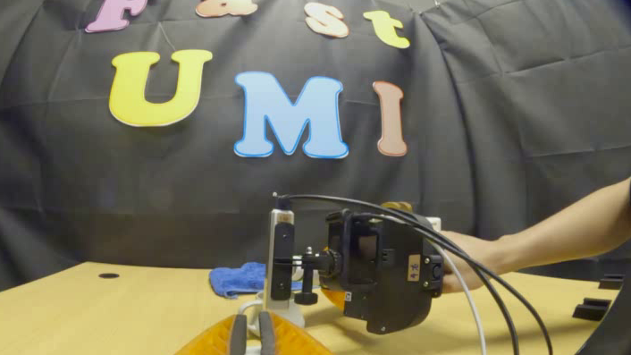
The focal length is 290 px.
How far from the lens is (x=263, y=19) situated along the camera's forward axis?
0.982m

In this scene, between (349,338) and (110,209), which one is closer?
(349,338)

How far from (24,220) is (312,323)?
96.1cm

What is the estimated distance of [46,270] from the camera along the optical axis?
1.822ft

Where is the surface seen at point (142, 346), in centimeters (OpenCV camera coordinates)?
(-21.9, 26.6, 26.4)

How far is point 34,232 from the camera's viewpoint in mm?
559

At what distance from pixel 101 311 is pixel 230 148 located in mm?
636

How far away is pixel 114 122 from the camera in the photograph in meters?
0.719

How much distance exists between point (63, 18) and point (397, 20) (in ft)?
5.315

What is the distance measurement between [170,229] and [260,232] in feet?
0.918

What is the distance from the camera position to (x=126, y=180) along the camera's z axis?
28.18 inches

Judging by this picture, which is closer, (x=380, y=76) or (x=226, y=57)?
(x=226, y=57)

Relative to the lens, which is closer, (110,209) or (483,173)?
(110,209)

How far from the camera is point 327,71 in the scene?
3.320ft

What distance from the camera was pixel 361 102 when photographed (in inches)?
40.60

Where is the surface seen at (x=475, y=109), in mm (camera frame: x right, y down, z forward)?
(718, -332, 1062)

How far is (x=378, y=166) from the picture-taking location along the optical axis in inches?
39.64
